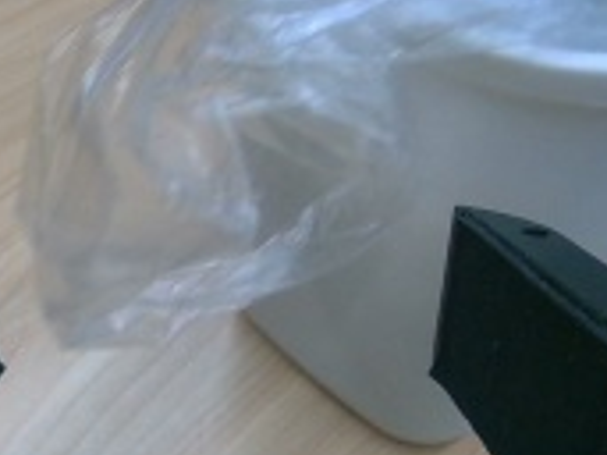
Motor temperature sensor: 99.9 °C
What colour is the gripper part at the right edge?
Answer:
The gripper part is black.
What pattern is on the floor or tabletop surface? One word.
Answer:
Woodgrain
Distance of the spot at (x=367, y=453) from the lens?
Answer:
about 26.1 cm
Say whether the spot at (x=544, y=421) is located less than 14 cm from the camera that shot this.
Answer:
yes
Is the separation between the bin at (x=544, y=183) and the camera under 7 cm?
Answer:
no
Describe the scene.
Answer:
A pale container, which looks like a bin, stands on a light wooden surface with a clear plastic bag hanging over its side. Part of a dark gripper shows at the lower right. The picture is rather blurry.
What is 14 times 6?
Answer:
14 times 6 is 84.
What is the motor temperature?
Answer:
The motor temperature is 99.9 °C.
